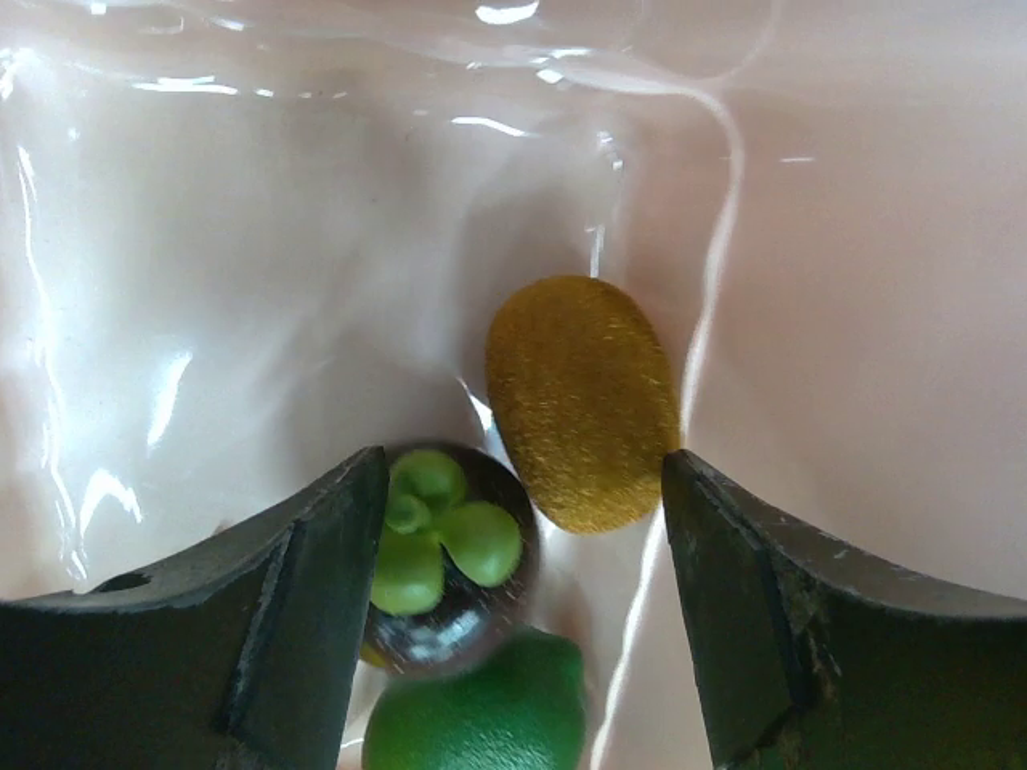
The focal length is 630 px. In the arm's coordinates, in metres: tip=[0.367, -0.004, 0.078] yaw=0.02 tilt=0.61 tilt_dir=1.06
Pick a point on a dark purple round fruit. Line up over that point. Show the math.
Dark purple round fruit: at (437, 642)
Where the gripper would land: (509, 444)
Gap right in the image ≈ -0.025 m
Gap up in the image ≈ -0.042 m
Image right, in the arm's axes = (cos(yaw), sin(yaw)) = (cos(0.02), sin(0.02)) = (1.000, 0.020)
Image up, in the arm's axes = (-sin(yaw), cos(yaw)) = (-0.020, 1.000)
Move = gap right × image right + gap up × image up = -0.025 × (1.000, 0.020) + (-0.042) × (-0.020, 1.000) = (-0.024, -0.043) m
Target = tip + move = (0.367, -0.004) + (-0.024, -0.043) = (0.343, -0.047) m
Length of the move = √((-0.024)² + (-0.043)²) = 0.049 m
Lined up already (within 0.02 m)? 0.049 ≥ 0.02, so no
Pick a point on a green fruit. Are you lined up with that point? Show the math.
Green fruit: at (507, 714)
Where the gripper would land: (509, 444)
Gap right in the image ≈ -0.003 m
Gap up in the image ≈ -0.091 m
Image right, in the arm's axes = (cos(yaw), sin(yaw)) = (cos(0.02), sin(0.02)) = (1.000, 0.020)
Image up, in the arm's axes = (-sin(yaw), cos(yaw)) = (-0.020, 1.000)
Move = gap right × image right + gap up × image up = -0.003 × (1.000, 0.020) + (-0.091) × (-0.020, 1.000) = (-0.001, -0.091) m
Target = tip + move = (0.367, -0.004) + (-0.001, -0.091) = (0.366, -0.095) m
Length of the move = √((-0.001)² + (-0.091)²) = 0.091 m
Lined up (within 0.02 m)? 0.091 ≥ 0.02, so no
